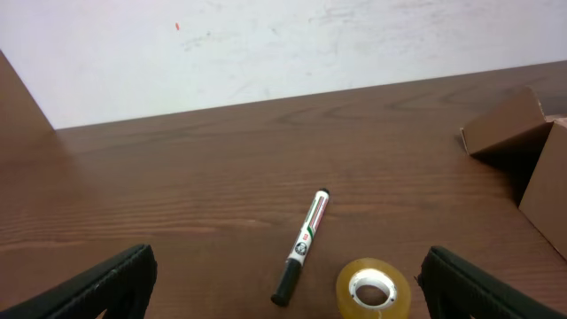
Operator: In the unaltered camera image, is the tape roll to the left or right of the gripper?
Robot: right
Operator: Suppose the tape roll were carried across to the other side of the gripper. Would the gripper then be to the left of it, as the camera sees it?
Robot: no
